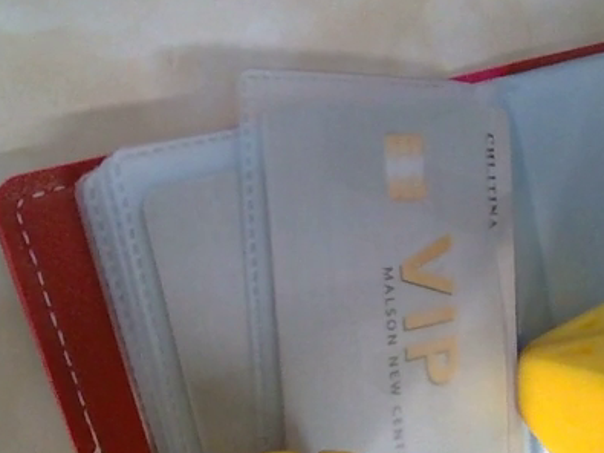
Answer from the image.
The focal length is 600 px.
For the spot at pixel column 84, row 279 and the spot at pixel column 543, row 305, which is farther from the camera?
the spot at pixel column 543, row 305
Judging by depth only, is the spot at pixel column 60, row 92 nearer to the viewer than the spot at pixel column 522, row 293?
yes
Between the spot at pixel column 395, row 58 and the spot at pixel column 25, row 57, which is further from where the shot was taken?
the spot at pixel column 395, row 58
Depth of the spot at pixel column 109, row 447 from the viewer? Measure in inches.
3.5 inches
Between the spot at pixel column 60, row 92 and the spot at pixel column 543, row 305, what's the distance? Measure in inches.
3.9 inches
